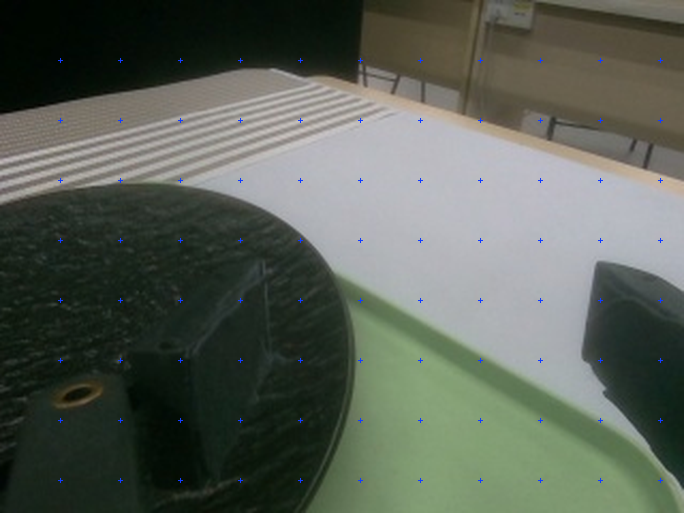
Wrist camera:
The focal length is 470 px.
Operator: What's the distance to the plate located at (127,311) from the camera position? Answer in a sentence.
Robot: The depth of the plate located at (127,311) is 23.7 cm.
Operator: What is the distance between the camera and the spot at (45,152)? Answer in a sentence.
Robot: Relative to the camera, the spot at (45,152) sits at a depth of 41.6 cm.
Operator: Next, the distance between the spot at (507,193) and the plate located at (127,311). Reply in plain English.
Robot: Straight-line distance, the spot at (507,193) to the plate located at (127,311): 29.5 cm.
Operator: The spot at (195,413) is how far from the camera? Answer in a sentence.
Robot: In camera coordinates, the spot at (195,413) has a depth of 6.6 cm.
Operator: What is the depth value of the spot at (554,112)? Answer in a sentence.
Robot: Along the camera's viewing axis, the spot at (554,112) is 138.0 cm out.
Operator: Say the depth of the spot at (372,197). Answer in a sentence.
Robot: The spot at (372,197) sits 36.7 cm from the camera.
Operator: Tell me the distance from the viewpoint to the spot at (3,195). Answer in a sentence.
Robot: Along the camera's viewing axis, the spot at (3,195) is 35.5 cm out.
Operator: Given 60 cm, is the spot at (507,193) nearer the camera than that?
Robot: Yes
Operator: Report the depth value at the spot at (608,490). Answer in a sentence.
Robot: In camera coordinates, the spot at (608,490) has a depth of 17.0 cm.
